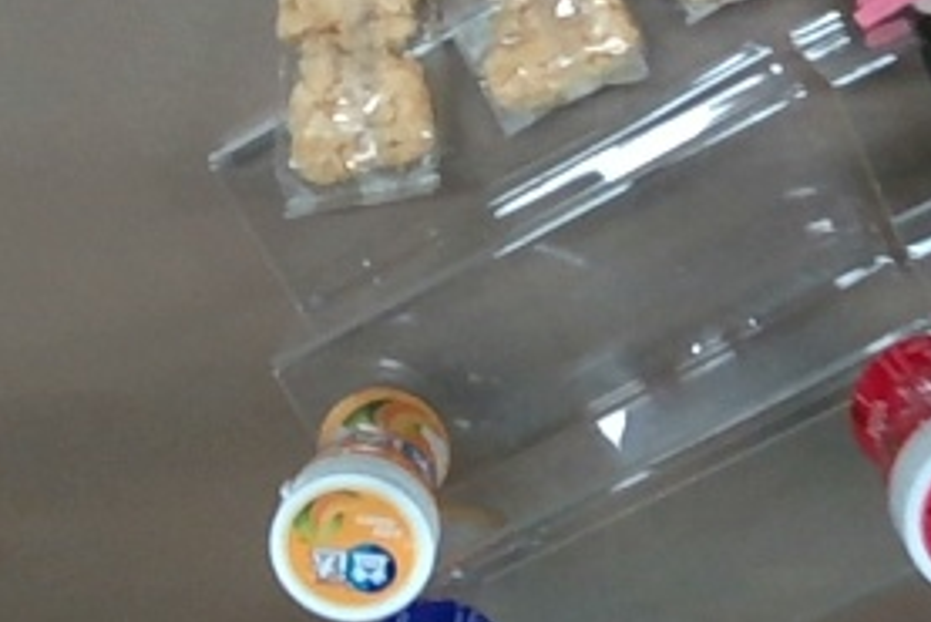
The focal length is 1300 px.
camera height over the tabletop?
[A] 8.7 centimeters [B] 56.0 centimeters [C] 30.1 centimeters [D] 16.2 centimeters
B
